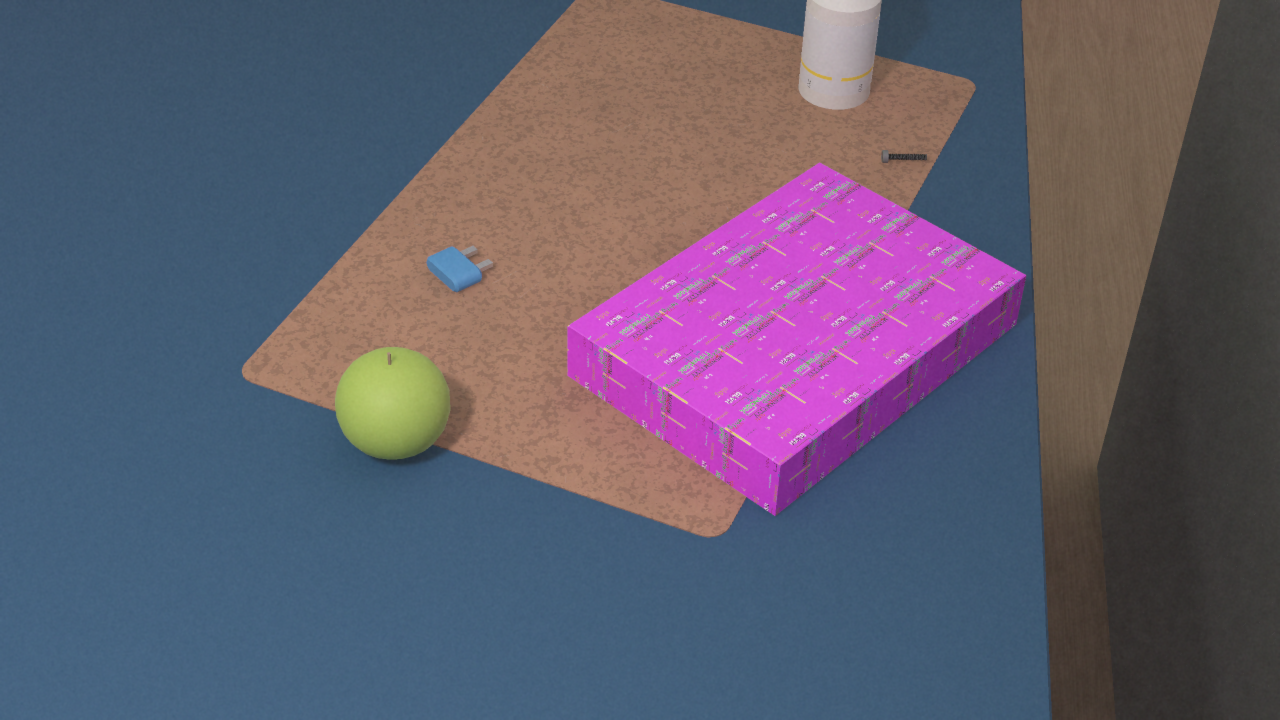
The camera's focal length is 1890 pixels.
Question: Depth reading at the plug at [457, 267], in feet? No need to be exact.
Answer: 5

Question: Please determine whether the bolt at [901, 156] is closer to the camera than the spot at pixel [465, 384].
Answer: no

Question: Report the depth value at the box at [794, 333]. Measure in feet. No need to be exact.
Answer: 5

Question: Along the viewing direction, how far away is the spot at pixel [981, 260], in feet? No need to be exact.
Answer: 5

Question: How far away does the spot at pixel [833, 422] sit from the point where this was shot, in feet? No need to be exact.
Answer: 4

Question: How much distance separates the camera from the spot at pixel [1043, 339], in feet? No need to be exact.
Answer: 9

